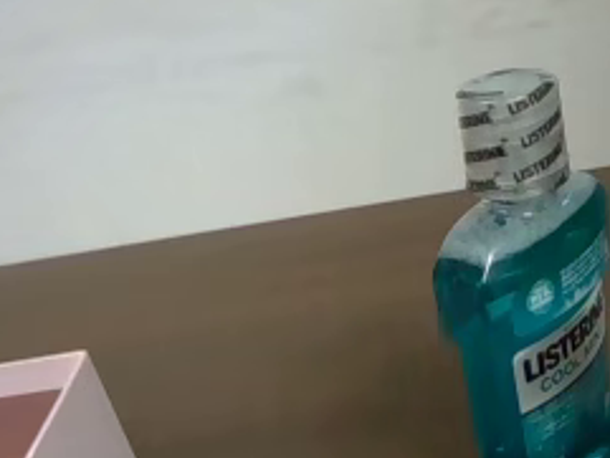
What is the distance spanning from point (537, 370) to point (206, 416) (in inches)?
8.82

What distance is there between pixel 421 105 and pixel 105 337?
0.884 feet

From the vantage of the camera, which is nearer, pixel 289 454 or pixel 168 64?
pixel 289 454

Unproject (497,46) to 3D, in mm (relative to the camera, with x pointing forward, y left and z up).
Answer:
(575, -137, 129)

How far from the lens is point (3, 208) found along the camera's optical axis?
2.216 feet

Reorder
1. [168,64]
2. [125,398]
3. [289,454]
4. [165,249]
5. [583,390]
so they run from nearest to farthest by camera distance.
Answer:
[583,390] → [289,454] → [125,398] → [168,64] → [165,249]

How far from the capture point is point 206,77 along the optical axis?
2.002 ft

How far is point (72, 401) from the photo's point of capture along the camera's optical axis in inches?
12.48

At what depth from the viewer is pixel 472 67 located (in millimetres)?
583

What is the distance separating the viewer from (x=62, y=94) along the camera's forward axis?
0.63 metres

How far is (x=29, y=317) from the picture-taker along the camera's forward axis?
0.60 meters

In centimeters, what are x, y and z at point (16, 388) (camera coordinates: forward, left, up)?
(33.1, 10.8, -6.1)

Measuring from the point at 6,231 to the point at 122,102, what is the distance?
14.8cm

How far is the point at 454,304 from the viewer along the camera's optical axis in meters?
0.25

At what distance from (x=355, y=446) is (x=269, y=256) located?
0.767 ft

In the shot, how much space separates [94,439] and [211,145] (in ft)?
1.10

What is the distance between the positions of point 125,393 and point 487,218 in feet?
0.96

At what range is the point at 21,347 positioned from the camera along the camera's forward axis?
0.56 m

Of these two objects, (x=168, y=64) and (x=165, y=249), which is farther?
(x=165, y=249)

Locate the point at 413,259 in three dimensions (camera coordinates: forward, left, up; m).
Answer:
(0.540, -0.073, -0.020)

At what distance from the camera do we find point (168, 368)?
0.49 meters

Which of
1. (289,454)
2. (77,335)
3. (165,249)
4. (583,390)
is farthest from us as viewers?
(165,249)

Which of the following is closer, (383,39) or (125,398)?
(125,398)
